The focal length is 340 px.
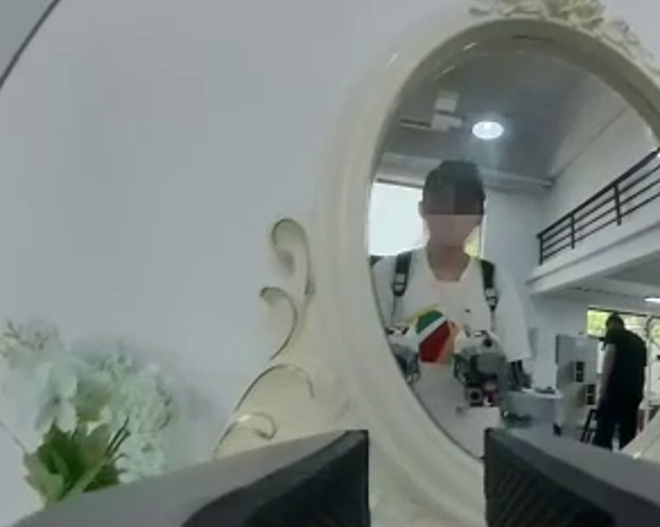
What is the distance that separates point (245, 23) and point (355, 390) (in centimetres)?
46.8

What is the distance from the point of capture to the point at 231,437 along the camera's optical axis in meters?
0.286

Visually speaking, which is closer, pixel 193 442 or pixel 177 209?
pixel 193 442

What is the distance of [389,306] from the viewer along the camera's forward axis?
31.2cm

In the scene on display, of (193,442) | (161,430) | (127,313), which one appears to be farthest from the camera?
(127,313)

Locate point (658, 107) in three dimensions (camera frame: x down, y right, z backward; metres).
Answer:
(-0.235, 0.455, -0.311)

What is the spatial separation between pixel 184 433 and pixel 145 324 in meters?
0.108

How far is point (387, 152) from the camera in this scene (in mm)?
343

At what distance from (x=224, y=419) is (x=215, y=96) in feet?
1.127

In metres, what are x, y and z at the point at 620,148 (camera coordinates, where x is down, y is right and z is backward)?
(-0.164, 0.387, -0.338)

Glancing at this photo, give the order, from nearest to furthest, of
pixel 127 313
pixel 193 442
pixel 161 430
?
pixel 161 430
pixel 193 442
pixel 127 313

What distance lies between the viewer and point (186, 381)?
12.20 inches

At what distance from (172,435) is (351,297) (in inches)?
7.83

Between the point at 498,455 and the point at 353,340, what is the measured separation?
0.663ft

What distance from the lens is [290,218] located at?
0.318 metres

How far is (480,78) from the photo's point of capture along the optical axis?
370 mm

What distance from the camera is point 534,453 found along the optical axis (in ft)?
0.236

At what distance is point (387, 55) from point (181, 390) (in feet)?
1.328

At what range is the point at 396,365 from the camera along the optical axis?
0.283 metres

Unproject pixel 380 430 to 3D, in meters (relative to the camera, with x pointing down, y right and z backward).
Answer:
(0.138, 0.037, -0.263)

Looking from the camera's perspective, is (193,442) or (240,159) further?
(240,159)

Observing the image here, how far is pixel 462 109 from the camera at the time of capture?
361 millimetres

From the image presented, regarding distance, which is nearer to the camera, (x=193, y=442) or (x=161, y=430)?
(x=161, y=430)
